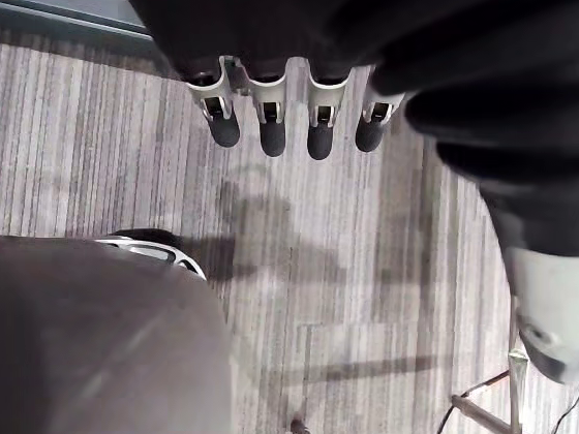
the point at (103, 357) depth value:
142 millimeters
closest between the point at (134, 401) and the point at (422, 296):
the point at (134, 401)
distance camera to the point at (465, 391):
745 millimeters
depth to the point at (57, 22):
424 millimeters
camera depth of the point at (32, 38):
534 millimeters
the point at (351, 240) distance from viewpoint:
673 millimeters
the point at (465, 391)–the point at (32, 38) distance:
1135 millimeters
